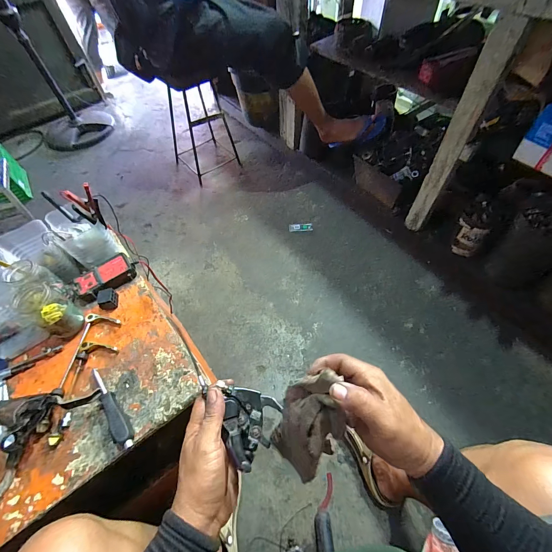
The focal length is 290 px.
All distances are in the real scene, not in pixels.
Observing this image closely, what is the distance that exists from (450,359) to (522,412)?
0.23m

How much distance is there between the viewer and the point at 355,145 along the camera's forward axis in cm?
128.5

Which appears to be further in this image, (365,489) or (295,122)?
(295,122)

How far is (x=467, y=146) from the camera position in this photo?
0.84 meters

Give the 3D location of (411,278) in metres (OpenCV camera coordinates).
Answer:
(0.522, 0.010, 1.119)

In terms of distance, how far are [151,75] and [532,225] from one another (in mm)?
1352

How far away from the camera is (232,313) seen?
1.07 metres

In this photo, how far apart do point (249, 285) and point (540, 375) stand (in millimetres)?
976

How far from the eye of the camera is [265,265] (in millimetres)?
1177

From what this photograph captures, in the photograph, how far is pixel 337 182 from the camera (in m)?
1.37

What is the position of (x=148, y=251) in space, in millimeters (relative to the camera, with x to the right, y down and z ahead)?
(-563, -108, 1279)

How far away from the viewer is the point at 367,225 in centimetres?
127.9

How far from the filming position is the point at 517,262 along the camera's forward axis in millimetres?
946

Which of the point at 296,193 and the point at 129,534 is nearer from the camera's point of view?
the point at 129,534

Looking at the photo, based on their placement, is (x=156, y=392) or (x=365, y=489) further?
(x=365, y=489)

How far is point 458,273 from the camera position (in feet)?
3.51

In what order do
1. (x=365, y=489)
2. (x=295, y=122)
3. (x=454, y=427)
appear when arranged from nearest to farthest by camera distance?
(x=365, y=489), (x=454, y=427), (x=295, y=122)

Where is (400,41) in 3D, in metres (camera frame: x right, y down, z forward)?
(0.452, -0.851, 1.052)

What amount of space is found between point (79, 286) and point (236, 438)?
442 mm

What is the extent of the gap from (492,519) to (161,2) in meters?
1.37

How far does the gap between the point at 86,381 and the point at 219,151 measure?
1468 millimetres

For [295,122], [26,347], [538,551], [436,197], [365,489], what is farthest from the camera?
[295,122]

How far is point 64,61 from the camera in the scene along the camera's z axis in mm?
1778
